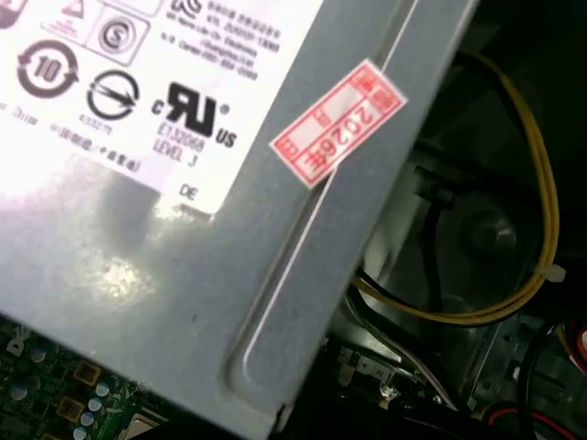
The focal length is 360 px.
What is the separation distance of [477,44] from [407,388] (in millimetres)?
147

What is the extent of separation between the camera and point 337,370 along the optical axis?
0.17 m

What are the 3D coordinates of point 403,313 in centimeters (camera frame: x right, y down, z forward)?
(5.7, 4.6, 18.8)

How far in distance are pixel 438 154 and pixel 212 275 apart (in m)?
0.18

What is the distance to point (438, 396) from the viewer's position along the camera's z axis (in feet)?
0.56

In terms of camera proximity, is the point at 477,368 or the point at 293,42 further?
the point at 477,368

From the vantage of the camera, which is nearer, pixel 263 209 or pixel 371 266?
pixel 263 209

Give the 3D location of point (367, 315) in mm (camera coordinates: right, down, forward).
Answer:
(35, 44, 173)

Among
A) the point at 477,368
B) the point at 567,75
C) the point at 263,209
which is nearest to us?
the point at 263,209

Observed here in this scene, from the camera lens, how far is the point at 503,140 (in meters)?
0.15

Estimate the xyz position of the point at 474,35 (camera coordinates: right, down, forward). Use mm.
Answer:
(53, -56, 105)

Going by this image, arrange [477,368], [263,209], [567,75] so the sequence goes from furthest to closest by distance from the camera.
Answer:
[477,368] → [567,75] → [263,209]

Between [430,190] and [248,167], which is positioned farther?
[430,190]

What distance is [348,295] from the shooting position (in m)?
0.17

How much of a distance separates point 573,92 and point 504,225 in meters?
0.10

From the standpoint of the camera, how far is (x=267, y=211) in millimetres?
40

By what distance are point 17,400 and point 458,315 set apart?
206mm

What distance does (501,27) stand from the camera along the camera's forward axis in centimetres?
10.0

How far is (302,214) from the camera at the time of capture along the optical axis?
0.131 feet

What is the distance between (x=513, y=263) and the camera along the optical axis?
0.628ft

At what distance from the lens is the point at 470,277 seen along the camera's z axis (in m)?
0.19

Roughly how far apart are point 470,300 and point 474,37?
0.13 meters

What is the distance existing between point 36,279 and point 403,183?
0.590ft
